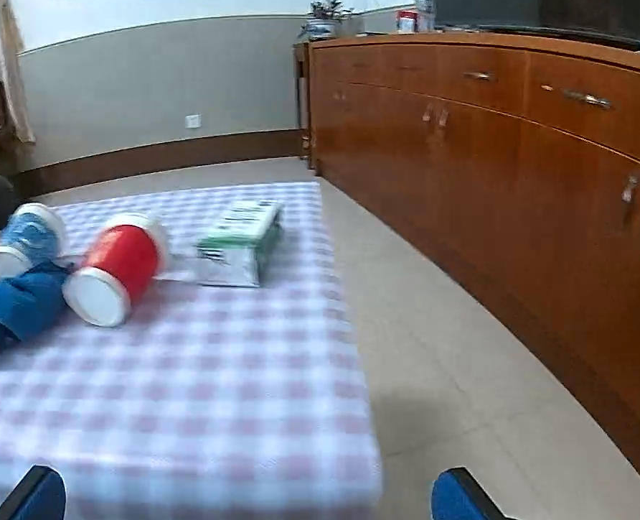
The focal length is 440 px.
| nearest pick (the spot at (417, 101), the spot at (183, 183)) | The spot at (417, 101). |
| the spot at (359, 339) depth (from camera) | 1.068 m. |
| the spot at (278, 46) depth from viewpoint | 2.534 m. |
